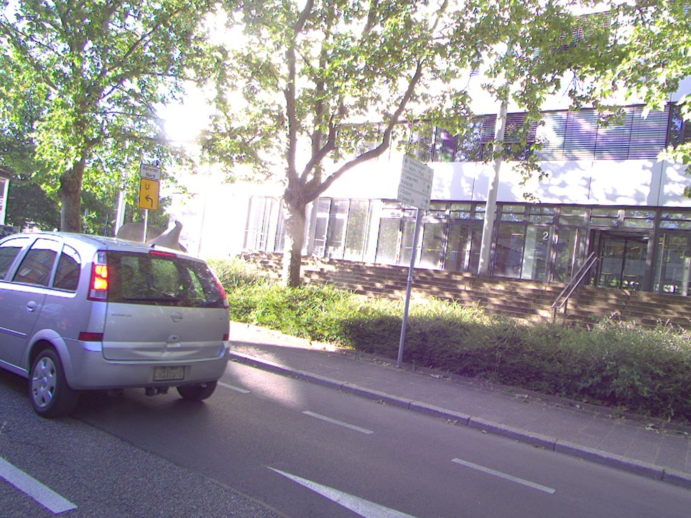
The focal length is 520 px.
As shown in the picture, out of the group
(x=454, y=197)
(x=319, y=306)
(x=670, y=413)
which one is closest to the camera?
(x=670, y=413)

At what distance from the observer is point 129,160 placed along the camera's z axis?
72.6 feet

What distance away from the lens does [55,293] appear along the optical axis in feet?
16.6

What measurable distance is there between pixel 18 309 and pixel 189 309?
1.60 m

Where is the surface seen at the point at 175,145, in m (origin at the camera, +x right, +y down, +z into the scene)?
(-6.34, -4.10, 20.70)

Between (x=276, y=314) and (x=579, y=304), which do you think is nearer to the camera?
(x=276, y=314)

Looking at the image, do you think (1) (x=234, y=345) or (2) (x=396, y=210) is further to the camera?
(2) (x=396, y=210)

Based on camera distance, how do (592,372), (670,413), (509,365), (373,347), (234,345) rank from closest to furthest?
(234,345) → (670,413) → (592,372) → (509,365) → (373,347)

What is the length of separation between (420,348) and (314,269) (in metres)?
12.3

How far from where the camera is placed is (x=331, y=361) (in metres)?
9.19

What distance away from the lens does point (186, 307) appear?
5.05 metres

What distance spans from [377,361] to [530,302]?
771 centimetres

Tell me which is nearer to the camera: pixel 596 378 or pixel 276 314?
pixel 596 378

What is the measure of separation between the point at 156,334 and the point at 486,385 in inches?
215

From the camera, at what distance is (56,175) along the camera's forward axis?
17985mm

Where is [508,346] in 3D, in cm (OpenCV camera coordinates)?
(278, 143, 852)

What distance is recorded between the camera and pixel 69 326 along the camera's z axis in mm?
4644

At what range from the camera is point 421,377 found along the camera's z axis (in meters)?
8.55

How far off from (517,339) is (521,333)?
0.78ft

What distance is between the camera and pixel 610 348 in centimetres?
735

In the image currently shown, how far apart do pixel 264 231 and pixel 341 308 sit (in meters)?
17.1

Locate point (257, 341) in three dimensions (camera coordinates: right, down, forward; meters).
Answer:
(-1.72, 1.58, 10.47)

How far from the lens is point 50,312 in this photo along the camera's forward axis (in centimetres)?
481
